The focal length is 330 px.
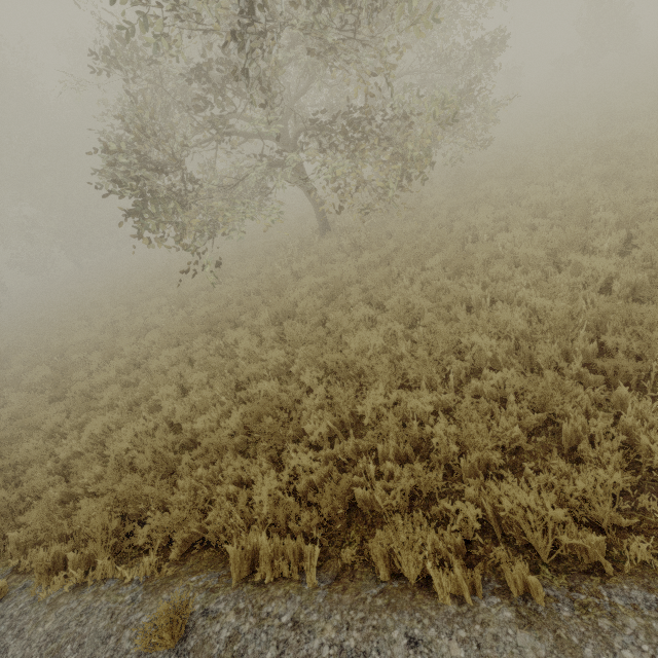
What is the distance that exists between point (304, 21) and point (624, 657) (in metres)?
8.67

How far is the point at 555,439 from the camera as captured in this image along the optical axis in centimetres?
390

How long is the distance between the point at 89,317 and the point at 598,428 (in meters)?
18.3

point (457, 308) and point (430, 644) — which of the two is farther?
point (457, 308)

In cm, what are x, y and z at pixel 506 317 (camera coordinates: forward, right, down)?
(534, 288, -19)

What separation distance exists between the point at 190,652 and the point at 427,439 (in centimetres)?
328

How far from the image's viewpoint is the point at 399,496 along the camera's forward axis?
141 inches

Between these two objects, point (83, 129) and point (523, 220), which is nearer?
point (523, 220)

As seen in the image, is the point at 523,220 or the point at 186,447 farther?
the point at 523,220

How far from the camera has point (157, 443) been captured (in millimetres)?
5473

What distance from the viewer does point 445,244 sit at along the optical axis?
878 cm

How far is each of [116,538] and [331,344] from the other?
4461 millimetres

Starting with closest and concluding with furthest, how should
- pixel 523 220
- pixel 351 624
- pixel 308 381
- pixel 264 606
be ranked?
1. pixel 351 624
2. pixel 264 606
3. pixel 308 381
4. pixel 523 220

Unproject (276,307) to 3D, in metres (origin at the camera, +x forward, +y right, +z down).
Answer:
(8.66, -1.39, -0.56)

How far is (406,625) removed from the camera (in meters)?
2.60

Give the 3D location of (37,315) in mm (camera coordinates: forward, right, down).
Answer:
(21359, -18923, -901)

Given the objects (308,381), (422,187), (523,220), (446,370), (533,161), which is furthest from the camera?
(422,187)

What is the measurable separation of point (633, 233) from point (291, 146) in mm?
9703

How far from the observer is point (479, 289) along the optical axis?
20.6ft

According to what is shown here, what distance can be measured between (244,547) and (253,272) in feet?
33.6

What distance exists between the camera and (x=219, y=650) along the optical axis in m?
2.86

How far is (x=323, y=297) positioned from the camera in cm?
885

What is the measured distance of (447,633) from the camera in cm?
248
